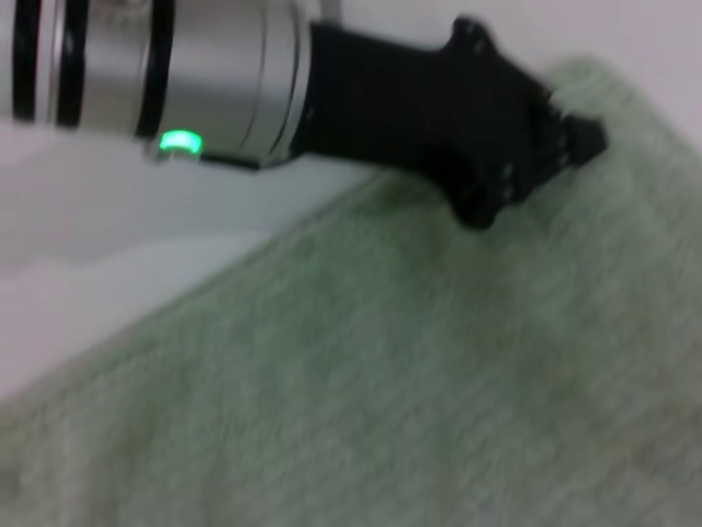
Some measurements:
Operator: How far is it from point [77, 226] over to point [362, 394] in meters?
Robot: 0.159
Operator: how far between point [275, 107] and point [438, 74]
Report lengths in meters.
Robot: 0.066
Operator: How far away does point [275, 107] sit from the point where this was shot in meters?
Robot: 0.209
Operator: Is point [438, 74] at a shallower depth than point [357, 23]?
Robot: Yes
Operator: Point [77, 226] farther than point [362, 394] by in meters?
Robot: 0.044
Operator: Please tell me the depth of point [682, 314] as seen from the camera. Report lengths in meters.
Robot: 0.278
